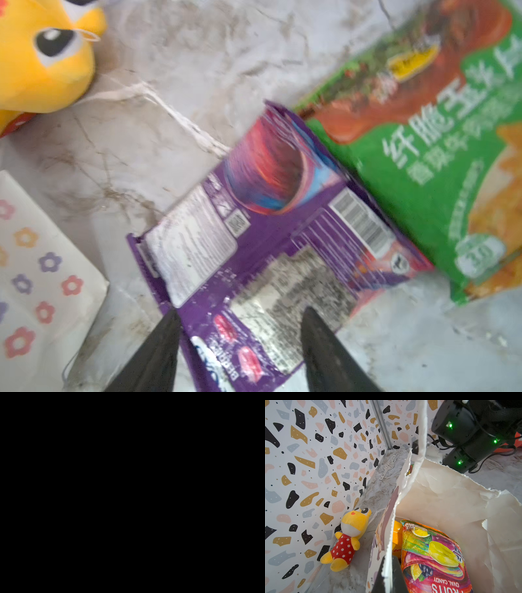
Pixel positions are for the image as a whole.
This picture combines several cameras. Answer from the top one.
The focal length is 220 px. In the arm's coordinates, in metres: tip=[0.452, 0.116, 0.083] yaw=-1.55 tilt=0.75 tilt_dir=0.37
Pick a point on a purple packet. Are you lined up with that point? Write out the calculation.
Purple packet: at (271, 237)
Spot straight below the gripper: (256, 301)
Gap right in the picture ≈ 0.011 m
Gap up in the picture ≈ 0.034 m
Picture right, in the arm's axes = (cos(yaw), sin(yaw)) = (cos(-1.55), sin(-1.55)) = (0.021, -1.000)
Picture up, in the arm's axes = (-sin(yaw), cos(yaw)) = (1.000, 0.021)
Move = gap right · picture right + gap up · picture up = 0.011 · (0.021, -1.000) + 0.034 · (1.000, 0.021) = (0.034, -0.010) m
Target = tip + move = (0.452, 0.116) + (0.034, -0.010) = (0.486, 0.106) m
Length of the move = √(0.034² + (-0.010)²) = 0.035 m
Lined up (within 0.02 m)? 0.035 ≥ 0.02, so no
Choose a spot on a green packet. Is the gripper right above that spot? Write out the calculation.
Green packet: at (441, 152)
Spot straight below the gripper: (256, 301)
Gap right in the picture ≈ 0.099 m
Gap up in the picture ≈ 0.072 m
Picture right, in the arm's axes = (cos(yaw), sin(yaw)) = (cos(-1.55), sin(-1.55)) = (0.021, -1.000)
Picture up, in the arm's axes = (-sin(yaw), cos(yaw)) = (1.000, 0.021)
Move = gap right · picture right + gap up · picture up = 0.099 · (0.021, -1.000) + 0.072 · (1.000, 0.021) = (0.074, -0.097) m
Target = tip + move = (0.452, 0.116) + (0.074, -0.097) = (0.526, 0.019) m
Length of the move = √(0.074² + (-0.097)²) = 0.122 m
Lined up (within 0.02 m)? 0.122 ≥ 0.02, so no
